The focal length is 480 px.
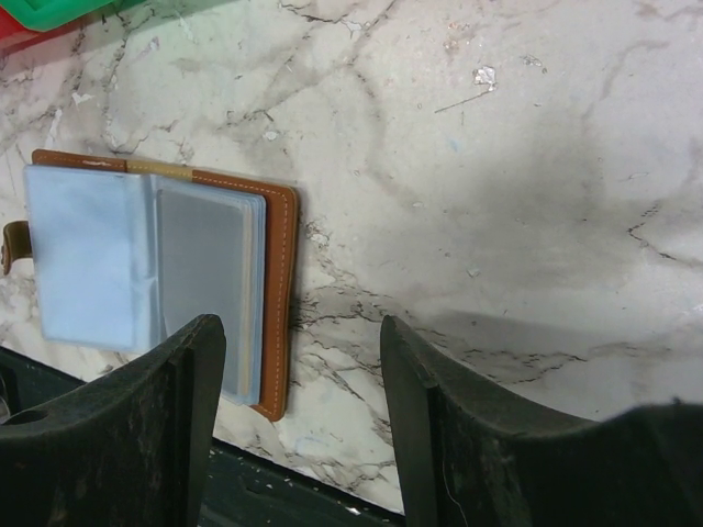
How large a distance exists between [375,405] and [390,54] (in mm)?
128

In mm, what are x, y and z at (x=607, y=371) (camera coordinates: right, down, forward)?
(74, 32, 143)

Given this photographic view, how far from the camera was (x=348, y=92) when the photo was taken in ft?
0.54

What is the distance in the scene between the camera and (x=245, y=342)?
19.9 centimetres

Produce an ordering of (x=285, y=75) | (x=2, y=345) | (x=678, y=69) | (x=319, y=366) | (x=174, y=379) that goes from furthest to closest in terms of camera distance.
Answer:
(x=2, y=345)
(x=319, y=366)
(x=285, y=75)
(x=678, y=69)
(x=174, y=379)

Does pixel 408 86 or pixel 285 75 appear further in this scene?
pixel 285 75

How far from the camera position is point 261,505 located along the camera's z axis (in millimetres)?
237

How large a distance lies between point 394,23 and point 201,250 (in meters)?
0.12

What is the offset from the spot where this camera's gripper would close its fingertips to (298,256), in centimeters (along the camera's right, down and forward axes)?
(-0.6, -2.3, 4.3)

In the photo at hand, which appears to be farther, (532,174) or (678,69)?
(532,174)

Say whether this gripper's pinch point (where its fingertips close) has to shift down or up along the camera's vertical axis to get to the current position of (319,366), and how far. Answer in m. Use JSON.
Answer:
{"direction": "down", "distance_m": 0.023}

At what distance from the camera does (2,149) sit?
0.961ft

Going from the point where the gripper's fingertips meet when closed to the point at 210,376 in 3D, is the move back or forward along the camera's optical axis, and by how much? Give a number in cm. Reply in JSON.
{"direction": "back", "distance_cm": 2.3}

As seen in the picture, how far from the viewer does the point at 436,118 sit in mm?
152

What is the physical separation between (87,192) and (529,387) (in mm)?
207

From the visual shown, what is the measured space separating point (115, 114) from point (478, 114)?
179mm

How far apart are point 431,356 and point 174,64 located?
0.17m

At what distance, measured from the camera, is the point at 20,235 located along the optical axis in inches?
9.22

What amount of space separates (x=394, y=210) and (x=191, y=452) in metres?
0.10

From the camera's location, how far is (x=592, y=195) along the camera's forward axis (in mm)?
136

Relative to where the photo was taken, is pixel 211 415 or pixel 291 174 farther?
pixel 291 174

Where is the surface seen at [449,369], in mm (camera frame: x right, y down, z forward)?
(20, 22, 99)

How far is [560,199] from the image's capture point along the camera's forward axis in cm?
14.0

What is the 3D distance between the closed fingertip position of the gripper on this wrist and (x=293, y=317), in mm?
51

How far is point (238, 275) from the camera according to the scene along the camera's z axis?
7.60 inches

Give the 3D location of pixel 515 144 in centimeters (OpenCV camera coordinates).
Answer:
(4.8, -3.5, 14.3)

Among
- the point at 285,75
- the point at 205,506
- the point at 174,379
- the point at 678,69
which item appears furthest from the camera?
the point at 205,506
